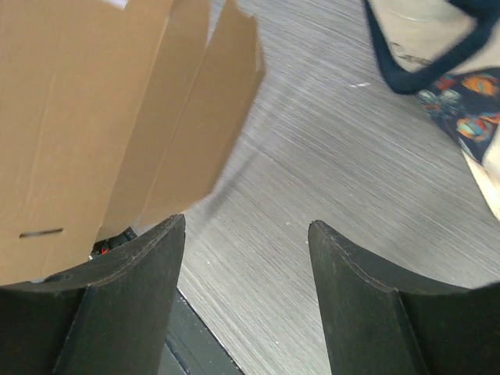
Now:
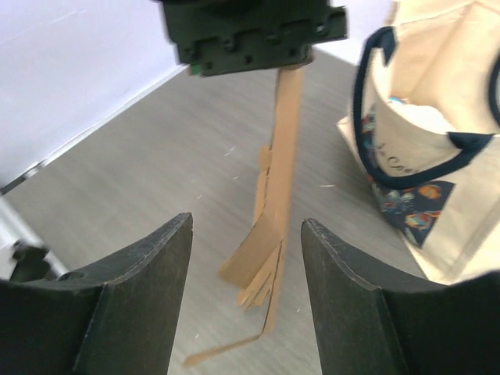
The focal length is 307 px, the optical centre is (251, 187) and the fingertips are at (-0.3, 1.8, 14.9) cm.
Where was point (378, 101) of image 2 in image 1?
out of view
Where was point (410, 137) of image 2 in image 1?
[396, 9]
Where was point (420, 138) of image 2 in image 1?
[405, 9]
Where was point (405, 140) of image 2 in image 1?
[394, 17]
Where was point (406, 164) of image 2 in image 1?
[413, 52]
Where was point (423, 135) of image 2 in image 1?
[406, 3]
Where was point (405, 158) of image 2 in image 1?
[409, 44]
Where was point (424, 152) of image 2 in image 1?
[428, 31]
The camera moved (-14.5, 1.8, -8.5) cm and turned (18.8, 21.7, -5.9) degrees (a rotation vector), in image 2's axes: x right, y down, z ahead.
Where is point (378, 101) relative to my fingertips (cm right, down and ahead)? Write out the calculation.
Match in image 1: out of view, so can't triangulate
Depth ≈ 33.1 cm
Right of the camera ≈ 13.9 cm
Down from the camera ≈ -9.4 cm
Offset = (right, down, depth) - fingertips = (13.9, -9.4, 33.1) - (-0.3, 1.8, 14.9) = (14.2, -11.2, 18.2) cm
Between the fingers? no
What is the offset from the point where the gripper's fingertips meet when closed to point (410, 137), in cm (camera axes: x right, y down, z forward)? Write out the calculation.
Match in image 1: (396, 9)
Lens distortion: small
Corrected for the turn = (396, 9) rotated by (-18.8, -21.7, 5.9) degrees = (271, 143)
Parallax in x = 271 - 410 = -139 px
Pixels from centre = 271 - 251 = 20 px
Depth = (focal length × move right - pixels from centre × move ahead) / parallax = (307 × (-14.5) - 20 × (-8.5)) / (-139) = (-4451.5 - (-170)) / (-139) = -4281.5 / (-139) = 30.8 cm
Right of the camera ≈ 16.2 cm
Down from the camera ≈ -5.1 cm
Offset = (right, down, depth) - fingertips = (16.2, -5.1, 30.8) - (-0.3, 1.8, 14.9) = (16.5, -6.9, 15.9) cm
Between the fingers? no
